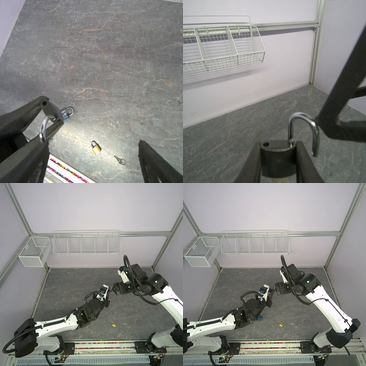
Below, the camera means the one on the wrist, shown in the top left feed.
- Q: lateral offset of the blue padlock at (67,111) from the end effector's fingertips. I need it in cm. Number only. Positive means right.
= -10.3
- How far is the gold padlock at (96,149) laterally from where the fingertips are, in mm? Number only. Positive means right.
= 12
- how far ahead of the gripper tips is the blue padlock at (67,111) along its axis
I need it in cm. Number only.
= 27.6
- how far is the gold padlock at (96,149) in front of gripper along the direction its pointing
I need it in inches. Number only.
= 7.1
